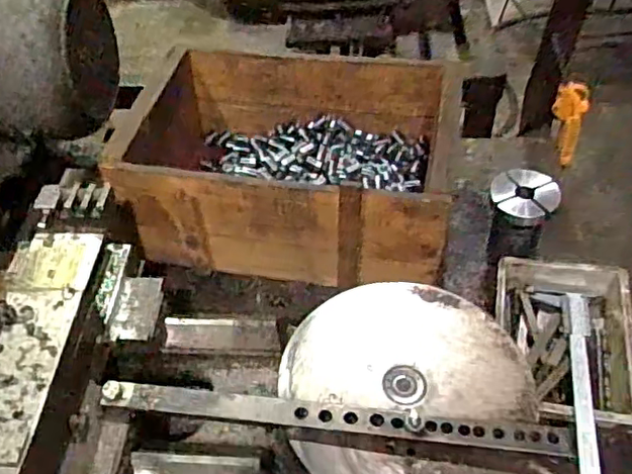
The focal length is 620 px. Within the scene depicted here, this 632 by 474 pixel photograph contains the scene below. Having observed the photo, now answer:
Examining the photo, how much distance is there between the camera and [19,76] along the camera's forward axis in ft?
2.086

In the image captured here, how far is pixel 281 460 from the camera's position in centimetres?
46.6

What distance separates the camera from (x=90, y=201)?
1.862 feet

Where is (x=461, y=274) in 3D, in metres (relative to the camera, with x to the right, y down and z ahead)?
(0.168, 0.043, 0.721)

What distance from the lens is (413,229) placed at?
0.612m

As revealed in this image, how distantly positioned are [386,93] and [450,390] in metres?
0.415

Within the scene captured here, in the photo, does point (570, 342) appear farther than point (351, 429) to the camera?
Yes

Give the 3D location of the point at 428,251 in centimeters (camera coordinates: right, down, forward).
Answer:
(11.3, 1.4, 63.1)

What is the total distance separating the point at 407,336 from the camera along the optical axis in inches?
19.58

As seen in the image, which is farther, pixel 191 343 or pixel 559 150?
pixel 559 150

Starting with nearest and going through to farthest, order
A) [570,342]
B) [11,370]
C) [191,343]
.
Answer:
1. [11,370]
2. [191,343]
3. [570,342]

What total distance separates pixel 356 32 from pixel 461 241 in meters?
0.366

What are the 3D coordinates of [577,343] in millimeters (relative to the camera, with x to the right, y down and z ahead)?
(251, 102, 605)

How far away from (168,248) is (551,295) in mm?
426

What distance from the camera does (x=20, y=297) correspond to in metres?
0.469

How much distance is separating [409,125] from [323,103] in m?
0.114

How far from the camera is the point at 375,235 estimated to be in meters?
0.624

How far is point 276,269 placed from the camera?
709 millimetres

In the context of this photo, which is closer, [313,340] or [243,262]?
[313,340]

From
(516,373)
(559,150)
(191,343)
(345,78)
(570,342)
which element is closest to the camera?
(516,373)

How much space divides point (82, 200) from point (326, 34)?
51.9cm

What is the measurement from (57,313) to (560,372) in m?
0.454

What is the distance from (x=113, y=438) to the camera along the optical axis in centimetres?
45.1
